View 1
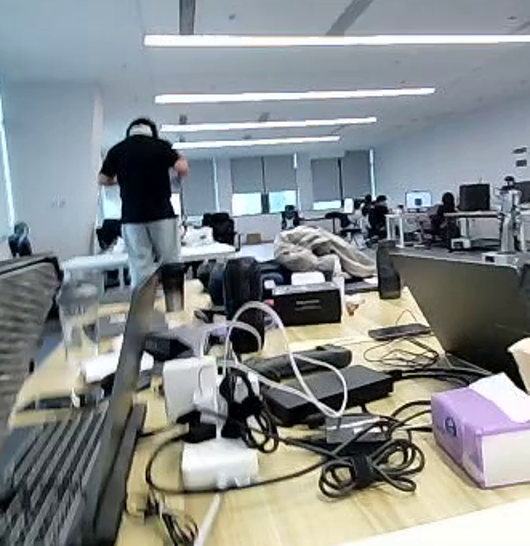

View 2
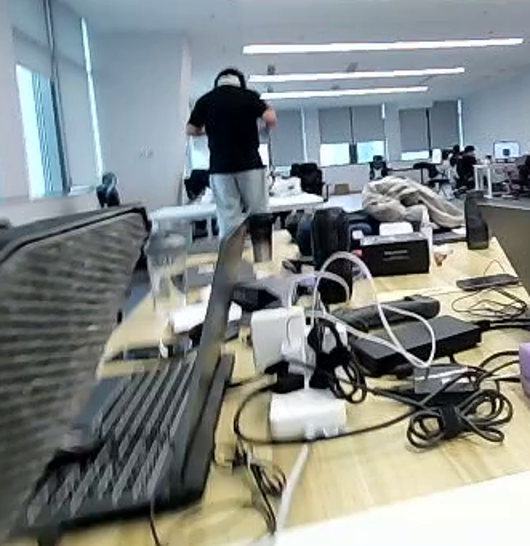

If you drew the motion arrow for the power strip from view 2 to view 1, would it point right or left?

left

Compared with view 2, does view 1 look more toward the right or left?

right

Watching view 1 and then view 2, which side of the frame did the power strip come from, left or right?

left

